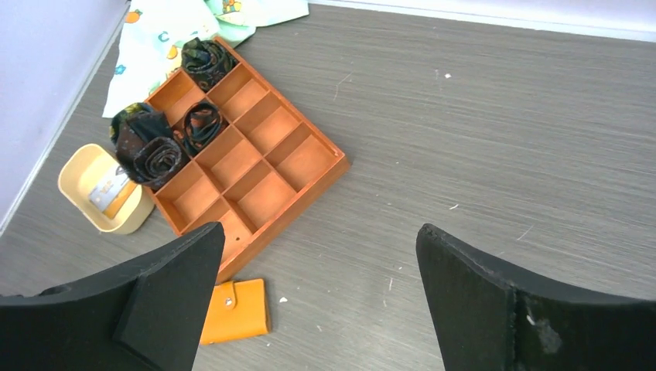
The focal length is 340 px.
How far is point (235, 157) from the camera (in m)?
0.56
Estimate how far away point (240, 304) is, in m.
0.47
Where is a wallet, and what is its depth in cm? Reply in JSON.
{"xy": [237, 321], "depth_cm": 46.3}
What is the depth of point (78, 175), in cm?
61.6
